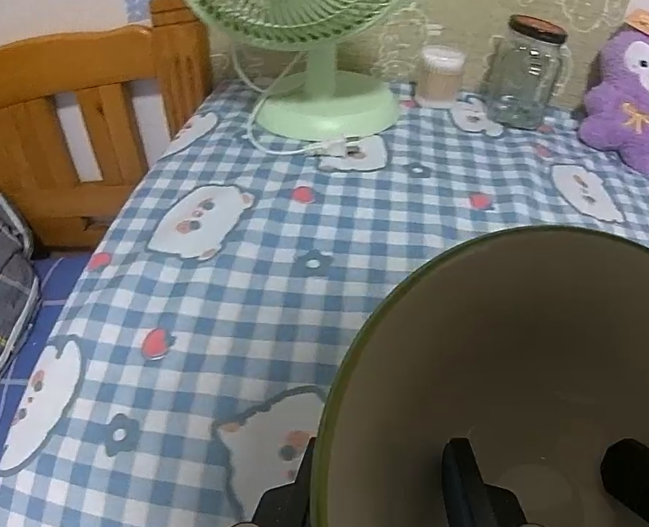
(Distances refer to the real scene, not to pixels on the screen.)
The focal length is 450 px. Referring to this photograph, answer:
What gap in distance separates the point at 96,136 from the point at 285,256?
1.725 ft

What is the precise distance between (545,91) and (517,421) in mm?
470

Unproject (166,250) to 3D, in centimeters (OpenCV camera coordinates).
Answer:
(-12.8, -1.4, 34.7)

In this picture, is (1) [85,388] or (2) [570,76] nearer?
(1) [85,388]

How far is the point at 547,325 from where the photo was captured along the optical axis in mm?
112

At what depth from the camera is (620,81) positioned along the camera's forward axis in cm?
43.7

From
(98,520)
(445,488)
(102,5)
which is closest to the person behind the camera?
(445,488)

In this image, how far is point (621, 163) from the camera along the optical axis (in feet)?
1.55

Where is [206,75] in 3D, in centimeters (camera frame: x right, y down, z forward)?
(-17.4, -27.0, 58.4)

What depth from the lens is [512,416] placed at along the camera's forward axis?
119 millimetres

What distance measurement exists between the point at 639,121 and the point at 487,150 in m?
0.21

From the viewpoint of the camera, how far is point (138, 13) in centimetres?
53.2

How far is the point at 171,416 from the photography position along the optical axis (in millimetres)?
249

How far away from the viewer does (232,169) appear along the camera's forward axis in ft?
1.40

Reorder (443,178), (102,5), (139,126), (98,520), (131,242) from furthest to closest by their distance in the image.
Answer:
1. (139,126)
2. (102,5)
3. (443,178)
4. (131,242)
5. (98,520)

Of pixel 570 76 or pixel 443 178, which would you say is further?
pixel 570 76

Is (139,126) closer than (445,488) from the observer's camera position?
No

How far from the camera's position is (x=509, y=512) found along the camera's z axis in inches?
2.96

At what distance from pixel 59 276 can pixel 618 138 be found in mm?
927

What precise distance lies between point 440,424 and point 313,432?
0.489 feet

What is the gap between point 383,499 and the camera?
85 millimetres

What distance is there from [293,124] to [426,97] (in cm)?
17.6

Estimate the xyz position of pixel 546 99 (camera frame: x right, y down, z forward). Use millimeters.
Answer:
(257, -209, 469)
